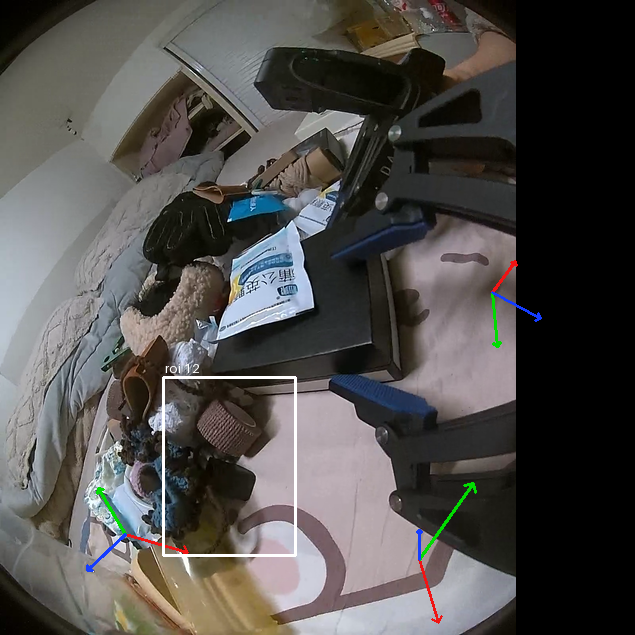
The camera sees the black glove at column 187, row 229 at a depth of 9.2 inches.
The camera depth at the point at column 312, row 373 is 5.1 inches.
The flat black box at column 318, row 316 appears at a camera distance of 4.8 inches.
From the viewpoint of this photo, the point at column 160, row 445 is 5.3 inches away.
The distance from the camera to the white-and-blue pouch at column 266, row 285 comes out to 5.7 inches.
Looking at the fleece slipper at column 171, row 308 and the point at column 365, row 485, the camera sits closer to the point at column 365, row 485.
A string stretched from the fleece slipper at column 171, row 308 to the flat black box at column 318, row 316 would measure 5.4 inches.
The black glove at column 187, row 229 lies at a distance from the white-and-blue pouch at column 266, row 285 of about 5.6 inches.
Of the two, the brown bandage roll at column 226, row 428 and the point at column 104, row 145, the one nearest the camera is the brown bandage roll at column 226, row 428.
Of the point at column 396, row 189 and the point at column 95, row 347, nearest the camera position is the point at column 396, row 189.
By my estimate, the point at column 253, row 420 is 6.8 inches from the camera.
